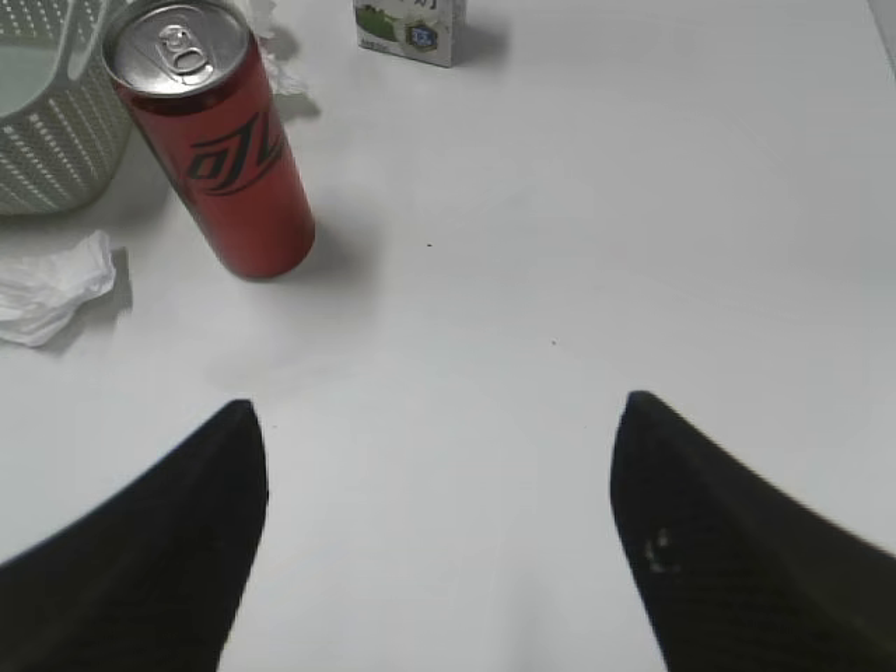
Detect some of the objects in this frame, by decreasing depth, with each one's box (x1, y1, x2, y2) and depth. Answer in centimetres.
1. small milk carton: [354, 0, 466, 67], 41.9 cm
2. white crumpled tissue: [232, 0, 308, 95], 41.0 cm
3. white crumpled tissue: [0, 231, 116, 347], 34.6 cm
4. gray plastic basket: [0, 0, 130, 216], 33.1 cm
5. red soda can: [102, 0, 315, 279], 24.9 cm

